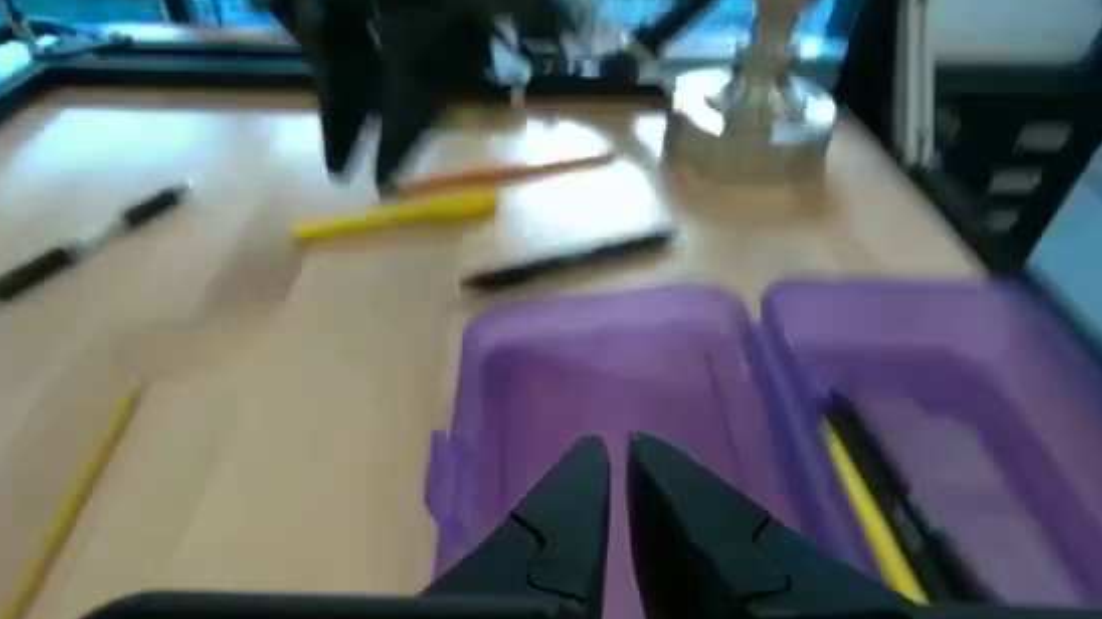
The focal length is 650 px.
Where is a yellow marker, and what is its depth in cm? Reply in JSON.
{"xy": [471, 203], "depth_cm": 43.6}
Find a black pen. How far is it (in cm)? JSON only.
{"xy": [29, 274], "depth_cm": 36.4}
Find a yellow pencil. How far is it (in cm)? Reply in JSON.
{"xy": [15, 609], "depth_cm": 23.1}
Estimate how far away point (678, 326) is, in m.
0.341
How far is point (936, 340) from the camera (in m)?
0.338
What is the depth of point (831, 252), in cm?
41.4
